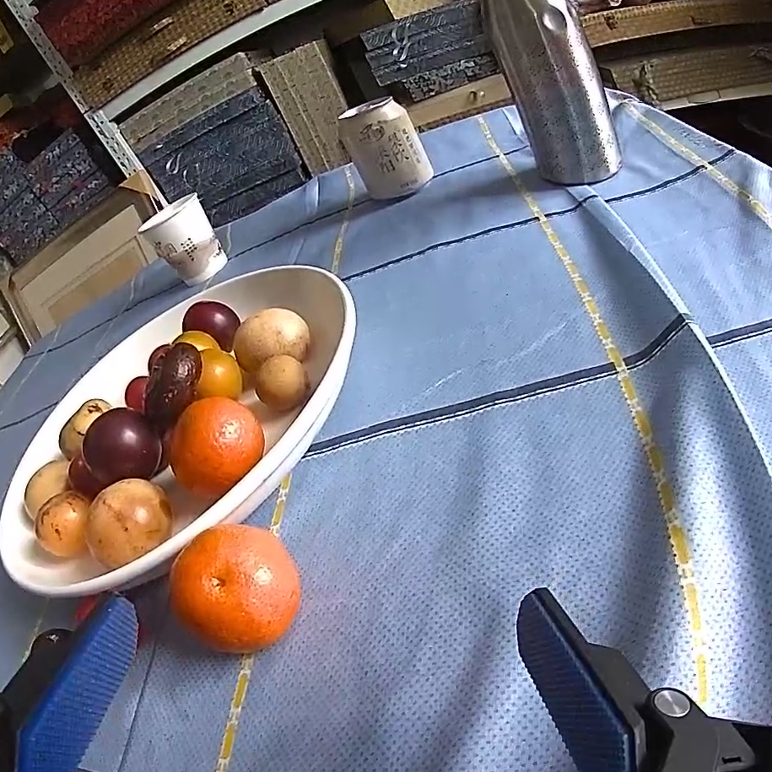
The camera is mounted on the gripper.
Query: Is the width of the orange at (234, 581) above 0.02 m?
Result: Yes
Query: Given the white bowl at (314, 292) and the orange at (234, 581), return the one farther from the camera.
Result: The white bowl
